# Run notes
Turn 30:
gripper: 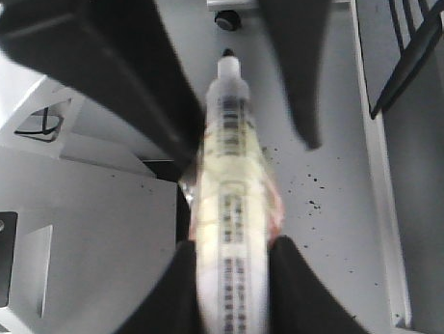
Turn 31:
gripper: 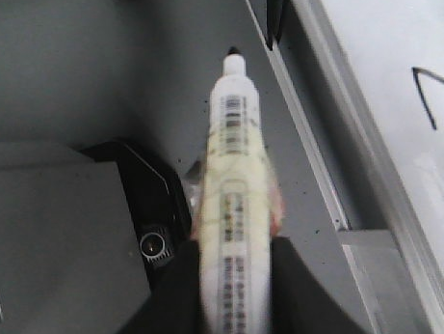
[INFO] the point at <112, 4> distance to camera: 122.4cm
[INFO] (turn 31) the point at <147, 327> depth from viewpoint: 7.8cm
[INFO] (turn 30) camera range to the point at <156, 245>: 84.6cm
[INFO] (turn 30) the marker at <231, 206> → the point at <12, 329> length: 42.5cm
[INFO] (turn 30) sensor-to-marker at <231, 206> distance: 10.4cm
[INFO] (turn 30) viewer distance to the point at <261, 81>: 119.9cm
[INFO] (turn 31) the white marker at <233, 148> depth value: 11.7cm
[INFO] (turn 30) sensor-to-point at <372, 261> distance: 106.2cm
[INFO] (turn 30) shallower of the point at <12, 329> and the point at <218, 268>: The point at <218, 268>
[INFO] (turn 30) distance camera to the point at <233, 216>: 10.2cm
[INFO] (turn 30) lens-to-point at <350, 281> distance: 105.5cm
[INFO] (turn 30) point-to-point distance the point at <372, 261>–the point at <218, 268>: 104.4cm
